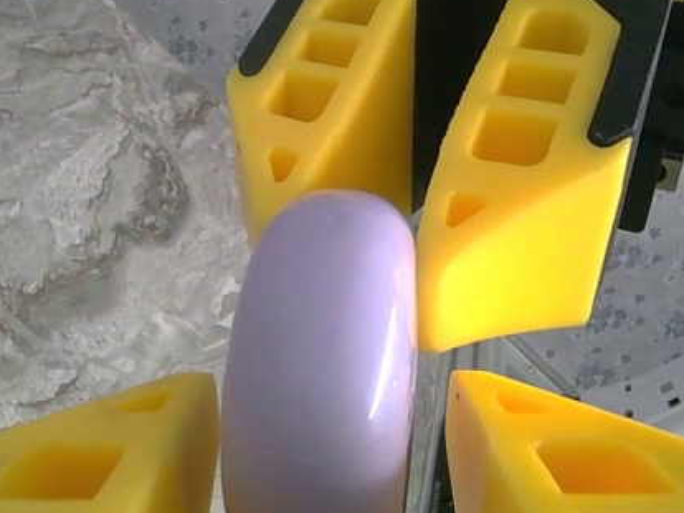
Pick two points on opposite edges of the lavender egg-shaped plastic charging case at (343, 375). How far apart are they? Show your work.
True size ≈ 2.2 cm
Opposite edges: (225, 375), (413, 375)
Size in the image = 413 − 225 = 188 px
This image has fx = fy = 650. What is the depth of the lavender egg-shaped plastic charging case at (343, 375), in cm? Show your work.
Depth = focal length × true size ÷ size in the image = 650 × 2.2 ÷ 188 = 7.6 cm
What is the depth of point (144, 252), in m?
0.486
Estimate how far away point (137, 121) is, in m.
0.580
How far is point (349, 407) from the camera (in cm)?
7.0
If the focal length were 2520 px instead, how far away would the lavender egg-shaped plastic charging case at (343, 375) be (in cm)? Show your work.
Depth = focal length × true size ÷ size in the image = 2520 × 2.2 ÷ 188 = 29.5 cm
